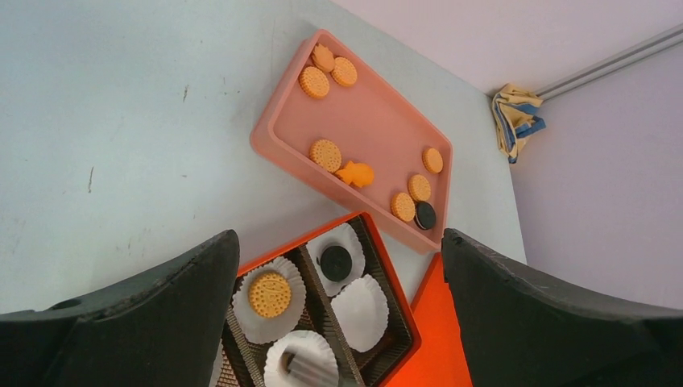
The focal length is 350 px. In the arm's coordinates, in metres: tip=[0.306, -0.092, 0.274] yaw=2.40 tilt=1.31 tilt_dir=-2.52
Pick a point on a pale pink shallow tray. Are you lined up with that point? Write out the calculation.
Pale pink shallow tray: at (363, 117)
Spot straight below the gripper: (180, 285)
Error right in the image: about 0.233 m
Error up in the image: about 0.277 m
Image right, in the arm's axes = (cos(yaw), sin(yaw)) = (cos(2.40), sin(2.40)) = (-0.737, 0.675)
Image up, in the arm's axes = (-sin(yaw), cos(yaw)) = (-0.675, -0.737)
Move = error right * image right + error up * image up = 0.233 * (-0.737, 0.675) + 0.277 * (-0.675, -0.737) = (-0.359, -0.047) m
Target = tip + move = (0.306, -0.092) + (-0.359, -0.047) = (-0.053, -0.139) m
Length of the move = sqrt((-0.359)^2 + (-0.047)^2) = 0.362 m
Lined up (within 0.02 m)? 0.362 >= 0.02, so no
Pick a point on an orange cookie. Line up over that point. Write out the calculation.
Orange cookie: at (314, 82)
Spot straight below the gripper: (180, 285)
Error right in the image: about 0.129 m
Error up in the image: about 0.287 m
Image right, in the arm's axes = (cos(yaw), sin(yaw)) = (cos(2.40), sin(2.40)) = (-0.737, 0.675)
Image up, in the arm's axes = (-sin(yaw), cos(yaw)) = (-0.675, -0.737)
Move = error right * image right + error up * image up = 0.129 * (-0.737, 0.675) + 0.287 * (-0.675, -0.737) = (-0.289, -0.124) m
Target = tip + move = (0.306, -0.092) + (-0.289, -0.124) = (0.017, -0.216) m
Length of the move = sqrt((-0.289)^2 + (-0.124)^2) = 0.314 m
Already lined up (within 0.02 m)? 0.314 >= 0.02, so no
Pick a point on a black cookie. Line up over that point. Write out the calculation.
Black cookie: at (425, 215)
Spot straight below the gripper: (180, 285)
Error right in the image: about 0.356 m
Error up in the image: about 0.132 m
Image right, in the arm's axes = (cos(yaw), sin(yaw)) = (cos(2.40), sin(2.40)) = (-0.737, 0.675)
Image up, in the arm's axes = (-sin(yaw), cos(yaw)) = (-0.675, -0.737)
Move = error right * image right + error up * image up = 0.356 * (-0.737, 0.675) + 0.132 * (-0.675, -0.737) = (-0.351, 0.143) m
Target = tip + move = (0.306, -0.092) + (-0.351, 0.143) = (-0.045, 0.051) m
Length of the move = sqrt((-0.351)^2 + 0.143^2) = 0.379 m
Already lined up (within 0.02 m)? 0.379 >= 0.02, so no
